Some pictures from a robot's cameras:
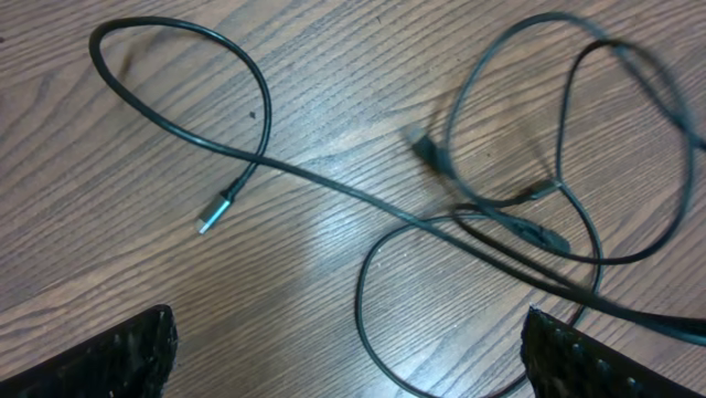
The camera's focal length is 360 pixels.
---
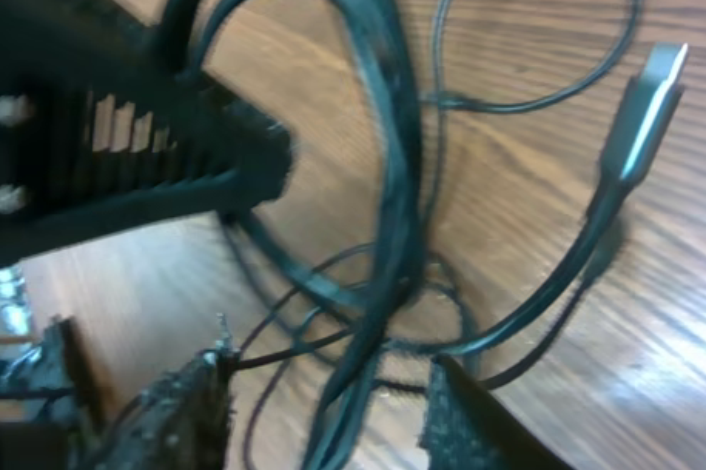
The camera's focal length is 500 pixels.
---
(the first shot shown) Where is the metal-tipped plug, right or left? Left
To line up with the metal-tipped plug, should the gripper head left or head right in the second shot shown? Right
